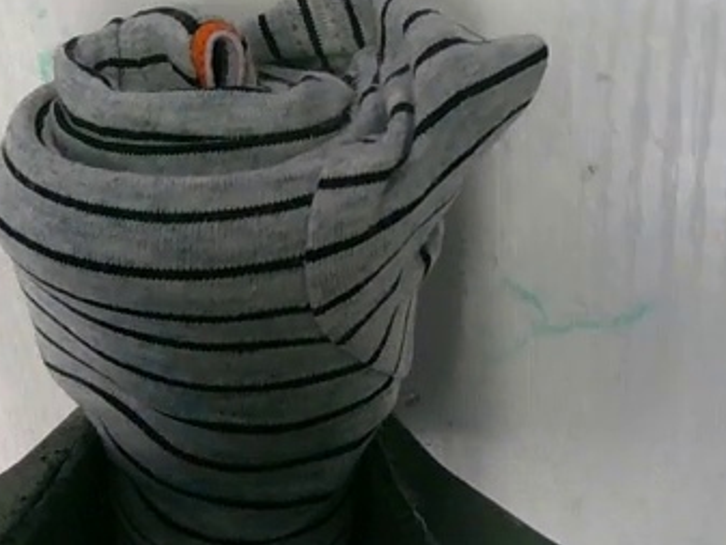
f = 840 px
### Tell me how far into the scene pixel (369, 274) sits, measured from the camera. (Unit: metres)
The z-distance from the camera to pixel (369, 274) is 0.092 metres.

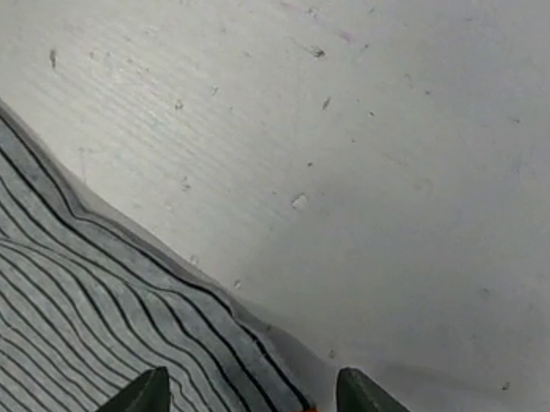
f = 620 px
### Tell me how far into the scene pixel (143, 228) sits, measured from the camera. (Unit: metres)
The z-distance from the camera to pixel (143, 228) is 0.173 metres.

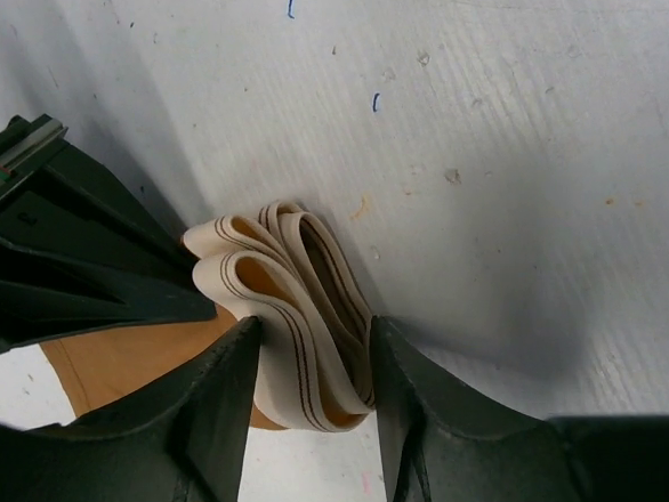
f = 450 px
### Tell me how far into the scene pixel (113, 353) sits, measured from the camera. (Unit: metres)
The z-distance from the camera to pixel (113, 353) is 0.231 metres.

